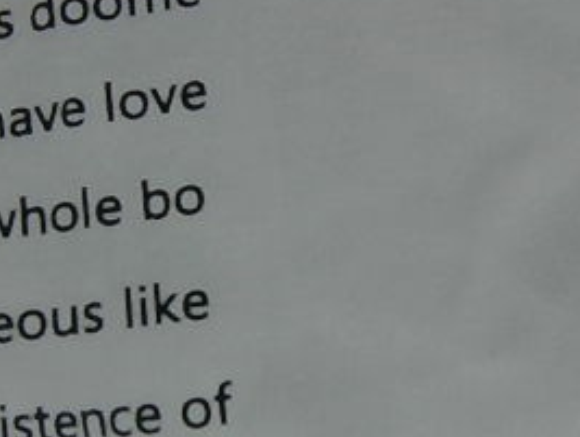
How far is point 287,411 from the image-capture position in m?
0.210

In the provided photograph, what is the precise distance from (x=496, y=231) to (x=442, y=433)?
0.140ft

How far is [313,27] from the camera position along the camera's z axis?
0.215 metres

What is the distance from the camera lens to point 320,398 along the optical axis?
20.8 centimetres

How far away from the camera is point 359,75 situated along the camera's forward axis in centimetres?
21.2

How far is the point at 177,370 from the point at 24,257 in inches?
1.66

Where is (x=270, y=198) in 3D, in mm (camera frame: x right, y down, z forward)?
(-4, -4, 214)

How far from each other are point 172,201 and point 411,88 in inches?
2.23

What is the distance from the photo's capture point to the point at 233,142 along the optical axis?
0.217 metres

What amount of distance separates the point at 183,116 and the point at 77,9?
0.034 m

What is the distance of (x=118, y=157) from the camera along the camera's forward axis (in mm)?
223

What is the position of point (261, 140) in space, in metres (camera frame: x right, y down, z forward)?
(-0.006, -0.017, 0.216)

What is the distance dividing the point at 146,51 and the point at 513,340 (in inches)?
3.95

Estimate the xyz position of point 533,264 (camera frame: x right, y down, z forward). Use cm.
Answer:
(4.9, 0.9, 20.0)

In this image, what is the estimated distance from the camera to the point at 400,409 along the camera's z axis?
0.671 feet

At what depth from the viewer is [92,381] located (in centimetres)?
21.9

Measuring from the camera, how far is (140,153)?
0.727ft

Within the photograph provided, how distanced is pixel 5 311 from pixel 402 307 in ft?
0.284
